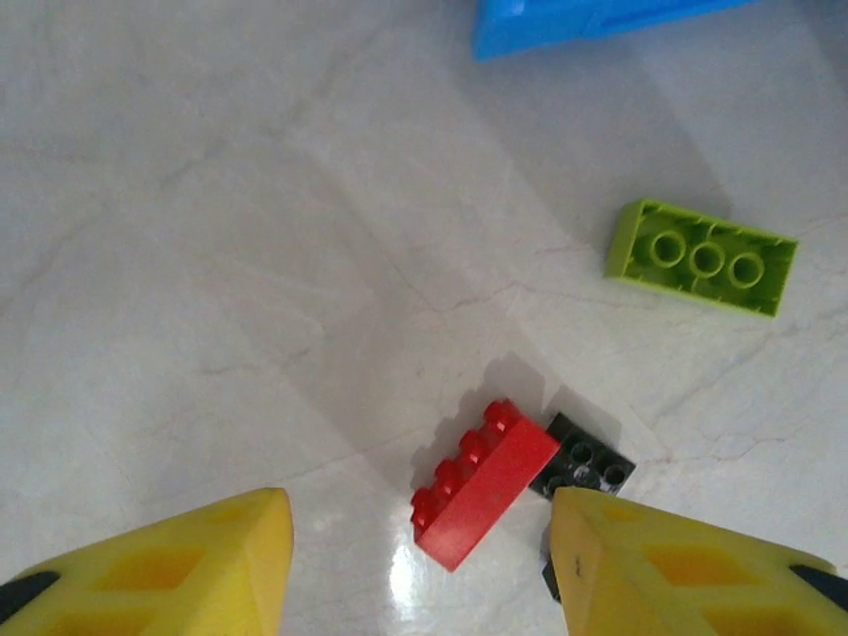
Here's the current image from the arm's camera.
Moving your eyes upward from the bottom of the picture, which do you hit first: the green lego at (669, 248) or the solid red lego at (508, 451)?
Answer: The solid red lego
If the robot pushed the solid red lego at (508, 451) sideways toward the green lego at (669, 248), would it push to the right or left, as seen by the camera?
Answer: Right
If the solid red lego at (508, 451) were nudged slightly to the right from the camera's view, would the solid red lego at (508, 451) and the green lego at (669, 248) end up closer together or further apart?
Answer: Closer together
